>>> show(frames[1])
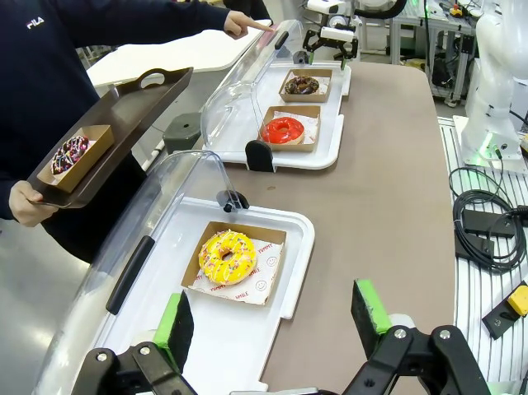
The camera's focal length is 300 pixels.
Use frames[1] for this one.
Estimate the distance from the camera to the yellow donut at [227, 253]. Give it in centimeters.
47.9
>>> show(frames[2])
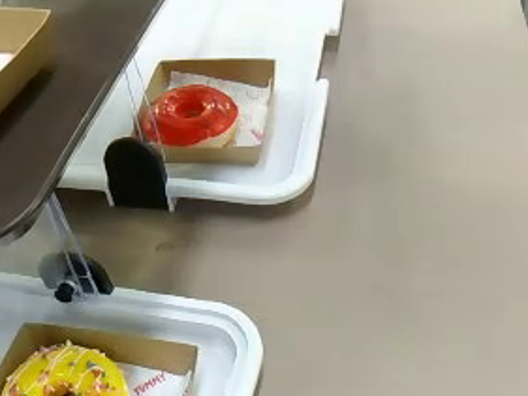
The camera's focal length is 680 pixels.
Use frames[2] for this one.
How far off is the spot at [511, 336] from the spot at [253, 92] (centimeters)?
36.6
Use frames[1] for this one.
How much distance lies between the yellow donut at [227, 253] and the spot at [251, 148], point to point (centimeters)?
21.9
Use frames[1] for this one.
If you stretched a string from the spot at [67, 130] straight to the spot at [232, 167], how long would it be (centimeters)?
39.1
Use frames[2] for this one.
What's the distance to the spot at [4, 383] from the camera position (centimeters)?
45.6
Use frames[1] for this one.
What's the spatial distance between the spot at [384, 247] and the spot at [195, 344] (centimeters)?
33.9
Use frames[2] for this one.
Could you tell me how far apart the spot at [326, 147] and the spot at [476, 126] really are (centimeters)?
16.3
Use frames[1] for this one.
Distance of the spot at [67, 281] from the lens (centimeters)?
164.7
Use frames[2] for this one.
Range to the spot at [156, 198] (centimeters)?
60.3
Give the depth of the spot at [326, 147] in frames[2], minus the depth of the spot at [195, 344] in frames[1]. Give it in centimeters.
25.7
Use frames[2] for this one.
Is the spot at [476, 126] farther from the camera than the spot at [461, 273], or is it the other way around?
spot at [476, 126]
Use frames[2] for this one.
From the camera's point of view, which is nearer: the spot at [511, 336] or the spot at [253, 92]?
spot at [511, 336]
